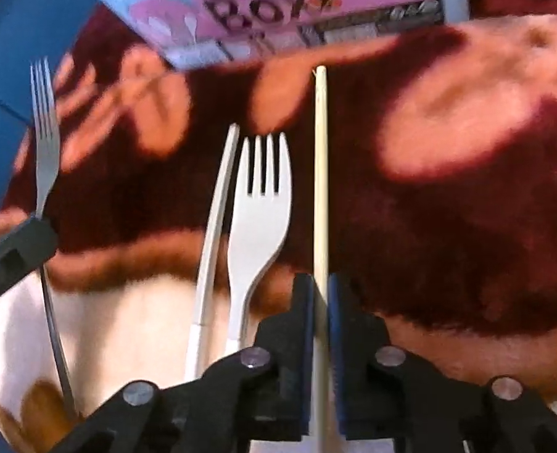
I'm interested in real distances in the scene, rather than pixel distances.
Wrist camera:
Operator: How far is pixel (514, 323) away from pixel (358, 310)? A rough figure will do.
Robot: 5 centimetres
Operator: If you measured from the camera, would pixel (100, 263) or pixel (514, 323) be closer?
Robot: Pixel (514, 323)
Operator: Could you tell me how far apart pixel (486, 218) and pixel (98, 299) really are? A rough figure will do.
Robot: 19 centimetres
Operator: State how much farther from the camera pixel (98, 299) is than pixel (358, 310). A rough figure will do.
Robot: 8 centimetres
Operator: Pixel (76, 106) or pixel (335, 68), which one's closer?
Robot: Pixel (335, 68)
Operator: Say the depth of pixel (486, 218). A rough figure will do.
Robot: 11 centimetres
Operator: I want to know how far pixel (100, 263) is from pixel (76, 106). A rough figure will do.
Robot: 16 centimetres
